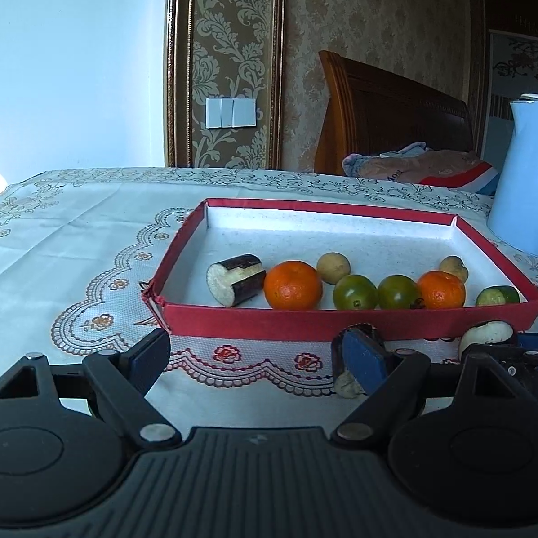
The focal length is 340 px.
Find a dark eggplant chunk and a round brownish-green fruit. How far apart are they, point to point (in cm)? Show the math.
Dark eggplant chunk: at (234, 281), depth: about 24.6 cm
Round brownish-green fruit: at (354, 293), depth: about 23.4 cm
Gap across the image: about 8.7 cm
Depth gap = 24.6 - 23.4 = 1.2 cm
Distance = sqrt(gap across the image^2 + depth gap^2) = sqrt(8.7^2 + 1.2^2) = 8.8 cm
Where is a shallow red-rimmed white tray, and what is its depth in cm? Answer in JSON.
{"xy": [381, 240], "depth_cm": 36.9}
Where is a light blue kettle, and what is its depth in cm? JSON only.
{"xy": [536, 204], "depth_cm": 35.5}
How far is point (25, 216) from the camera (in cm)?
41.3
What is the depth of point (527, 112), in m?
0.333
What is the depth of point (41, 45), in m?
0.599
